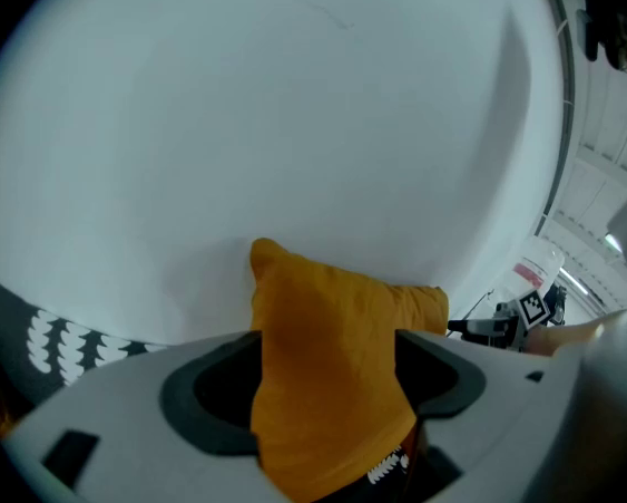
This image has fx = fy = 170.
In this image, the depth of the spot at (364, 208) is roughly 0.154 m.
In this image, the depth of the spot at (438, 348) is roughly 0.057 m.
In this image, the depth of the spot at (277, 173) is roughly 0.114 m.
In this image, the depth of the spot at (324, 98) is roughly 0.093 m.
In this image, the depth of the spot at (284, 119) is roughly 0.095 m.
